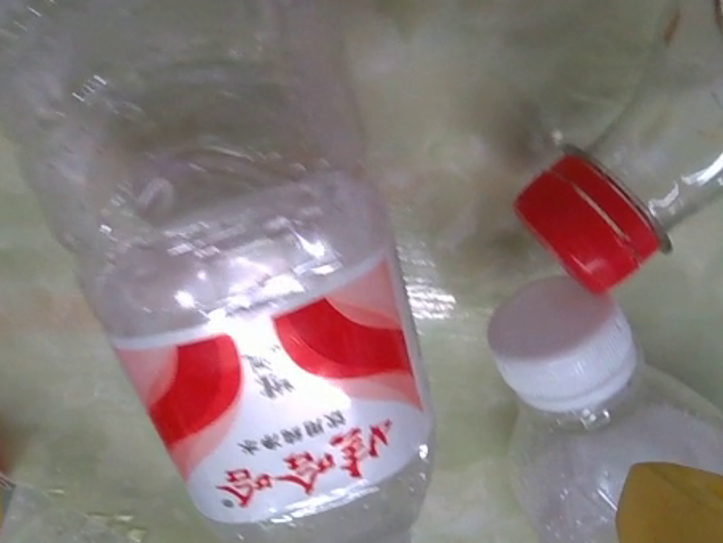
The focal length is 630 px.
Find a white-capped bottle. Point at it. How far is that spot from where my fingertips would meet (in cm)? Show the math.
Where the fingertips would meet: pixel (305, 454), depth ≈ 9.5 cm
White-capped bottle: pixel (562, 347), depth ≈ 14.1 cm
Ahead = object depth − fingertip depth = 14.1 − 9.5 = 4.6 cm
Right of the fingertips ≈ 5.9 cm
Down from the fingertips ≈ -1.0 cm
Total distance = √(ahead² + right² + down²) = √(4.6² + 5.9² + (-1.0)²) = 7.5 cm
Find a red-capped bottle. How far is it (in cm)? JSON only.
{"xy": [594, 219], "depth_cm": 13.1}
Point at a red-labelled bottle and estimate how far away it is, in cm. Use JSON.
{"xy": [267, 387], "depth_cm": 11.7}
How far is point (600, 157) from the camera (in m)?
0.137
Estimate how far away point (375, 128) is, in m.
0.161
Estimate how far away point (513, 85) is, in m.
0.160
